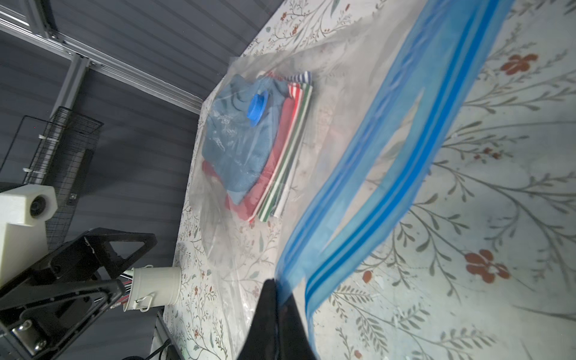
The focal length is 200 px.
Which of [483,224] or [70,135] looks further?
[70,135]

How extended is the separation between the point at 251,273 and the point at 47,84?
30.32 inches

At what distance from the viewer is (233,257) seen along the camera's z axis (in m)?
0.36

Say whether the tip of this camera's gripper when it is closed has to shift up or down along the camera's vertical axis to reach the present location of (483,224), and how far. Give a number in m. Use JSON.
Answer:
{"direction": "up", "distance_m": 0.021}

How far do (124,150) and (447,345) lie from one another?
0.84 metres

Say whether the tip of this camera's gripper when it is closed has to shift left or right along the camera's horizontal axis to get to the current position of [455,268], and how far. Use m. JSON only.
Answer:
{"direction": "right", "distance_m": 0.120}

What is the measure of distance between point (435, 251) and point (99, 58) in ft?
3.06

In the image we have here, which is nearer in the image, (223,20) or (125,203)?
(223,20)

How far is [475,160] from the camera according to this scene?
5.58 inches

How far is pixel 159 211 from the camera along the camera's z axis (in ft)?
2.31

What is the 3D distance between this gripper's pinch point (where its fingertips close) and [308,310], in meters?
0.16

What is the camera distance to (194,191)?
622mm

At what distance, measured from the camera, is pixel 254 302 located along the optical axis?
29.5 centimetres

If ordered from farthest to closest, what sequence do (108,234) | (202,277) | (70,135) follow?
1. (70,135)
2. (202,277)
3. (108,234)

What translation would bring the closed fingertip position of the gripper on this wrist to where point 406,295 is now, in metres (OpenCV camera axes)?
(0.098, 0.035, 0.061)

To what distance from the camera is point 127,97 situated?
2.266 ft

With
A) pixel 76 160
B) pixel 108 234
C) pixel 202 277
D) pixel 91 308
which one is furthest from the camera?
pixel 76 160

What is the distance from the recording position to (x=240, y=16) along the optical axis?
503 millimetres

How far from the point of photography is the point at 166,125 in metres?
0.76

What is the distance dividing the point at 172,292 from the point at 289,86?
565 millimetres

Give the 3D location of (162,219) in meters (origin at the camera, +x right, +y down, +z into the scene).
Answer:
(-0.407, 0.141, 0.706)

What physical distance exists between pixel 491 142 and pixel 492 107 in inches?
0.93

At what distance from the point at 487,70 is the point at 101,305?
1.183 feet

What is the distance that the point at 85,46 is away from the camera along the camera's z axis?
61.7cm

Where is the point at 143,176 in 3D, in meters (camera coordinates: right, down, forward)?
(-0.463, -0.001, 0.687)

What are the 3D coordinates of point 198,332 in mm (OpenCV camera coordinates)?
(-164, 297, 411)

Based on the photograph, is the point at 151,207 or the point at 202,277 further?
the point at 151,207
